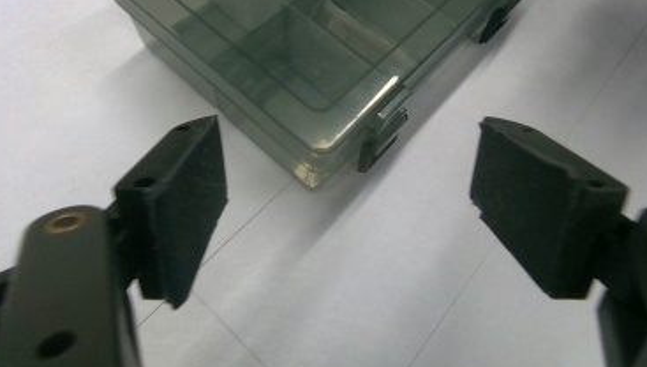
Looking at this photo, what's the depth of the spot at pixel (x=281, y=104)? Answer in mm.
roughly 149 millimetres

Looking at this photo, what's the depth of the spot at pixel (x=226, y=64)? Answer in mm.
roughly 156 millimetres

Looking at this photo, what's the depth of the spot at pixel (x=483, y=292)? Answer in mm.
roughly 174 millimetres

Looking at this photo, what's the depth of the spot at pixel (x=76, y=253)? Answer in mm.
roughly 66 millimetres

Looking at this photo, what's the depth of the spot at pixel (x=515, y=119)? Answer in mm.
roughly 213 millimetres

Looking at this photo, what's the depth of the spot at pixel (x=81, y=161)? Answer in mm.
roughly 179 millimetres

